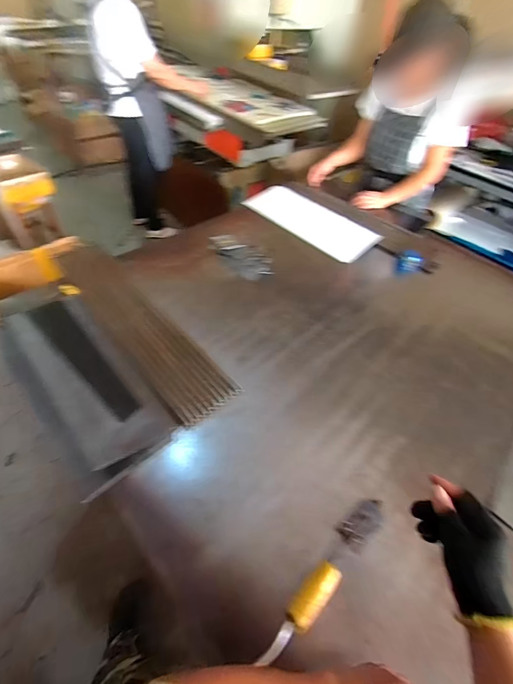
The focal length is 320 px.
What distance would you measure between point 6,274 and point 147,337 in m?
0.82

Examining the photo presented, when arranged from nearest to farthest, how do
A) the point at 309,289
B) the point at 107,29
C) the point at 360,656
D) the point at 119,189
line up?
the point at 360,656 → the point at 309,289 → the point at 107,29 → the point at 119,189

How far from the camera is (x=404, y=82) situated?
124.0 centimetres

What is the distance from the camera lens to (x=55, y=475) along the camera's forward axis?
4.133 ft

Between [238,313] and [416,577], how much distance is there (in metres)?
0.70

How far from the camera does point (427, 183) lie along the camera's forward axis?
1378 mm

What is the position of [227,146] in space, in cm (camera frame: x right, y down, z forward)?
(-18.6, -124.1, 205.5)

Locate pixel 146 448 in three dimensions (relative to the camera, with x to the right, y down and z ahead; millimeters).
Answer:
(-229, 222, 667)

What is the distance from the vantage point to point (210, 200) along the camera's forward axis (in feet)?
7.54

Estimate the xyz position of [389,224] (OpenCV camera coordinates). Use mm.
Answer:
(624, -550, 1515)

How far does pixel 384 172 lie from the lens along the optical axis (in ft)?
4.82

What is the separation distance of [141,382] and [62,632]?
3.265 feet

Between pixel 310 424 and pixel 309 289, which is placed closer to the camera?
pixel 310 424

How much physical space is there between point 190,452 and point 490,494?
0.64m

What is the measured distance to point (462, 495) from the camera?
15.80 inches

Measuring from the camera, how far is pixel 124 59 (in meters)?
1.91

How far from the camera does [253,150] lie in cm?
199.1

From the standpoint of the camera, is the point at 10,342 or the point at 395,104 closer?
the point at 10,342

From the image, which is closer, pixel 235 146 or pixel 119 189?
pixel 235 146

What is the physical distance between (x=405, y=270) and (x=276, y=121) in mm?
1259

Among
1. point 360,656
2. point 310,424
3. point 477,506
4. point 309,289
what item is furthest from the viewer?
point 309,289

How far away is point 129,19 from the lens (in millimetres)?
1788

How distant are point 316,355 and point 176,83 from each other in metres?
1.97
